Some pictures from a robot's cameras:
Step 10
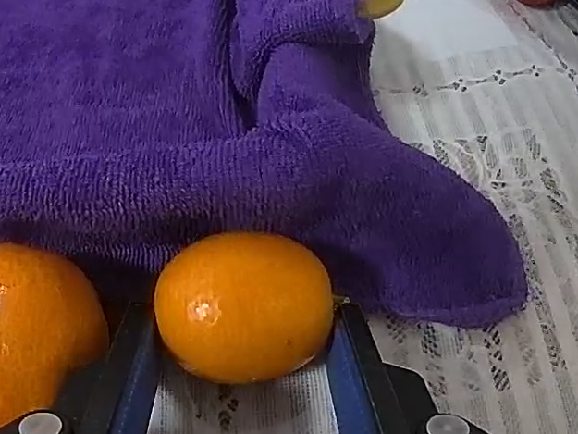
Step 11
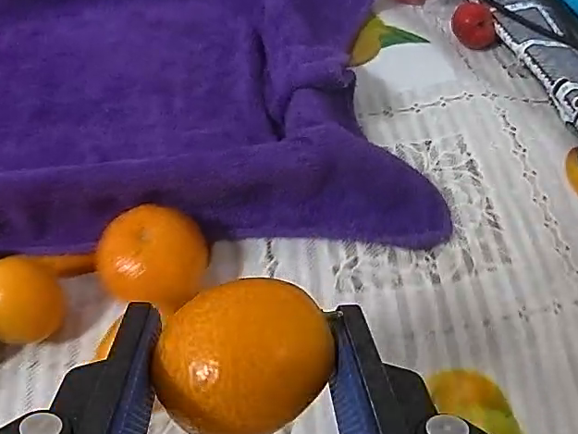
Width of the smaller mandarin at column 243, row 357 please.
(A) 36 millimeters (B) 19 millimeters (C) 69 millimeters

A

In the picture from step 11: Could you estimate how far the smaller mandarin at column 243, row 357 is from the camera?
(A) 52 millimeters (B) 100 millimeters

B

